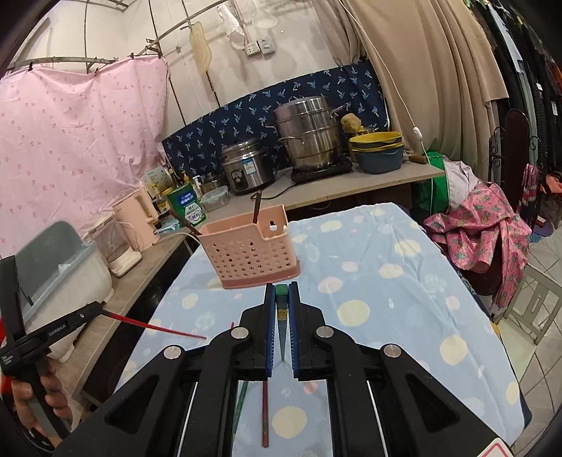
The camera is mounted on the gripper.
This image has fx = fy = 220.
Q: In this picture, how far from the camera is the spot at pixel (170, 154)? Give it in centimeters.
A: The camera is 130.5 centimeters from the spot at pixel (170, 154).
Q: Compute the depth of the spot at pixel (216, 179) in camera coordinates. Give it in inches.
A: Maybe 49.2 inches.
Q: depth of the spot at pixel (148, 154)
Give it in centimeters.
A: Around 113.3 centimeters.
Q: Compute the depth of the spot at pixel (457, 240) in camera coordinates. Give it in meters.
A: The depth is 0.667 meters.
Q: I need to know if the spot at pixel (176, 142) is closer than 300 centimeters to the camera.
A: Yes.
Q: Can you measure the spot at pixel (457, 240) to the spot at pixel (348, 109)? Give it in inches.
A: It's about 35.2 inches.
